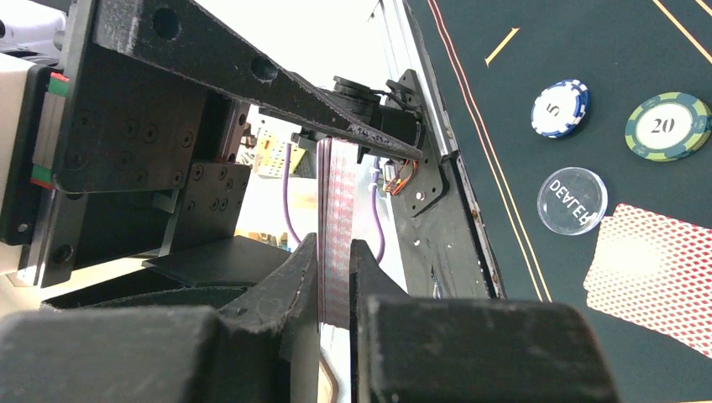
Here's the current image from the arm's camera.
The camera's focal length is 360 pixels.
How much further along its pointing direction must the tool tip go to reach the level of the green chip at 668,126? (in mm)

87

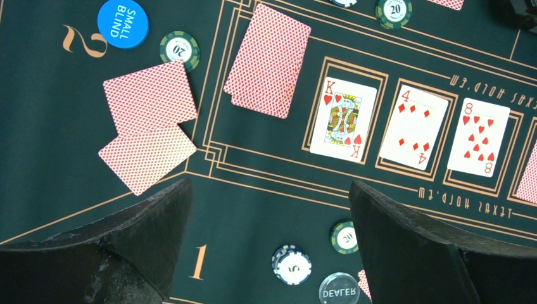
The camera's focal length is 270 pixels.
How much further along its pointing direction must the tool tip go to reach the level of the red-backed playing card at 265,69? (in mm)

178

